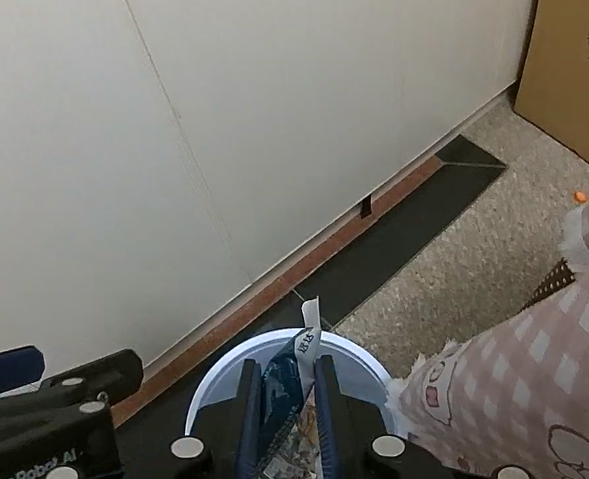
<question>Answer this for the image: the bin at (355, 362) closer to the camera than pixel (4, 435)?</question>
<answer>No.</answer>
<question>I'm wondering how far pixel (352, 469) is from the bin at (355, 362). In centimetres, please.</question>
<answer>40.1</answer>
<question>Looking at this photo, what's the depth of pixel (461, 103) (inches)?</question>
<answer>33.2</answer>
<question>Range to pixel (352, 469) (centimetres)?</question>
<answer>6.9</answer>
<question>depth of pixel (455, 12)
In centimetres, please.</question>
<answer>61.0</answer>
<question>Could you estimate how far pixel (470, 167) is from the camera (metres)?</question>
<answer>0.919</answer>
